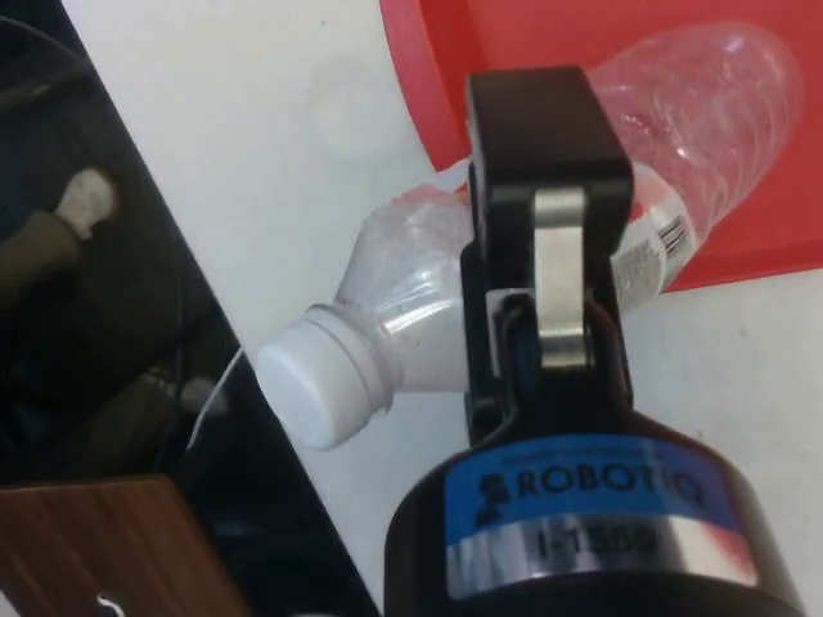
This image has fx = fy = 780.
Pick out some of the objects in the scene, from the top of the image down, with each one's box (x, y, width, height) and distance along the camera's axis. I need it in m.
1. red tray: [382, 0, 441, 289], 0.369 m
2. brown wooden cabinet: [0, 477, 249, 140], 0.806 m

